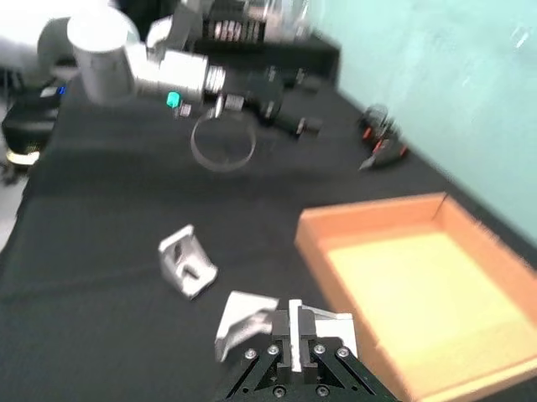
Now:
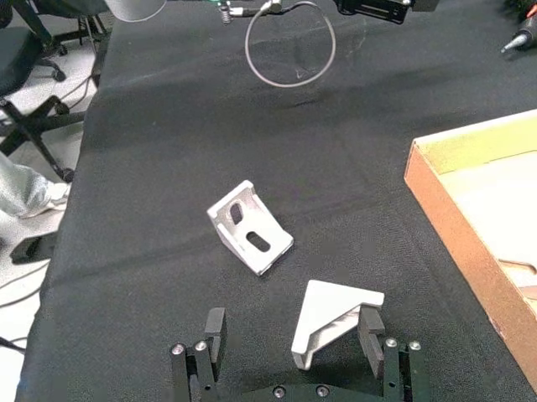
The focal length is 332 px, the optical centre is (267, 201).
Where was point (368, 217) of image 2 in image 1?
[272, 262]
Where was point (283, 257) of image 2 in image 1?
[207, 288]
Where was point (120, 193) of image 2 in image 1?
[71, 232]
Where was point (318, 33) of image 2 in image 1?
[241, 135]
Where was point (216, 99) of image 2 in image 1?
[159, 169]
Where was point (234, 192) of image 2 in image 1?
[180, 232]
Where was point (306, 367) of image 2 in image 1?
[222, 359]
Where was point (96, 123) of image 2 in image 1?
[48, 174]
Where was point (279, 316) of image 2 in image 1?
[206, 325]
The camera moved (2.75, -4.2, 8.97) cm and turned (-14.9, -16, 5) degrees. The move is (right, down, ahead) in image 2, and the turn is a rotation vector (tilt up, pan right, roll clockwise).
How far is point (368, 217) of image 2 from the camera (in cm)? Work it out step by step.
Same point in image 1: (272, 262)
Lens distortion: small
With the camera's turn undone = (272, 262) rotated by (14.9, 16, -5) degrees = (369, 170)
Parallax in y = 170 − 217 = -47 px
Pixels from centre = 170 − 201 = -31 px
Depth = (focal length × move down − pixels from centre × move ahead) / parallax = (332 × (-4.2) − (-31) × 8.97) / (-47) = (-1394.4 − (-278.07)) / (-47) = -1116.33 / (-47) = 23.8 cm
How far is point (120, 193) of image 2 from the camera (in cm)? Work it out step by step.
Same point in image 1: (71, 232)
Lens distortion: small
With the camera's turn undone = (71, 232) rotated by (14.9, 16, -5) degrees = (180, 157)
Parallax in x = 180 − 120 = 60 px
Pixels from centre = 180 − 267 = -87 px
Depth = (focal length × move right − pixels from centre × move ahead) / parallax = (332 × 2.75 − (-87) × 8.97) / 60 = (913 − (-780.39)) / 60 = 1693.39 / 60 = 28.2 cm
